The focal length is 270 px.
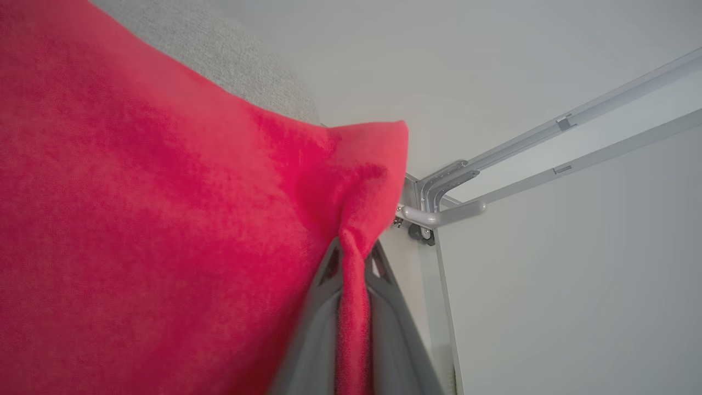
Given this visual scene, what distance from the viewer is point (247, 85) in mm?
212

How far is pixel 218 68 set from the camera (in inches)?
7.65

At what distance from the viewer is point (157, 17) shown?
0.17m

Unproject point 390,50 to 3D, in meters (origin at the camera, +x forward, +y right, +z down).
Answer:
(0.491, 0.074, -0.266)

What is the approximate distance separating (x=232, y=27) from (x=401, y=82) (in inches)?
15.25

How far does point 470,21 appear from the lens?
1.427ft

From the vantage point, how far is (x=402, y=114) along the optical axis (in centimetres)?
62.1

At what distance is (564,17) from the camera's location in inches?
16.43

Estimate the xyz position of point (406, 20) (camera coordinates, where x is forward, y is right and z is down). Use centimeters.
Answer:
(44.2, 9.4, -29.0)

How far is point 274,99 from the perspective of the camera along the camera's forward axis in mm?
234

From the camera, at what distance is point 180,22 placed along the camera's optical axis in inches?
7.35

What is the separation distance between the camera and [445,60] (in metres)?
0.50

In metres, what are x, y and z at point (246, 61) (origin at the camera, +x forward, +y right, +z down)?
(0.221, -0.085, -0.111)
